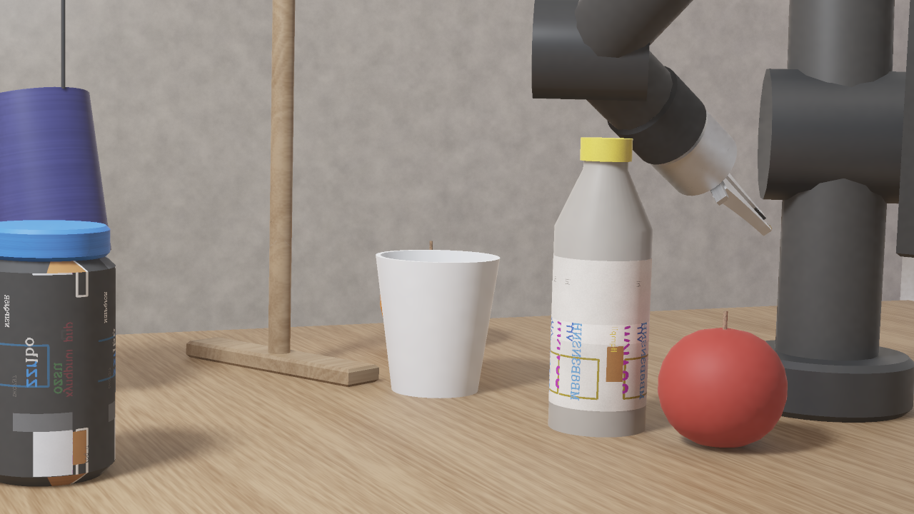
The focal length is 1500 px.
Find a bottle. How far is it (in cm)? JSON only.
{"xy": [600, 299], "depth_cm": 84.8}
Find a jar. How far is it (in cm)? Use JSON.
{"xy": [56, 352], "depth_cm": 70.8}
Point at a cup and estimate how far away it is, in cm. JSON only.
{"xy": [436, 319], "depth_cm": 94.4}
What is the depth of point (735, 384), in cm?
80.5
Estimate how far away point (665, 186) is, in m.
4.35
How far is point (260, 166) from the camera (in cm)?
404.9
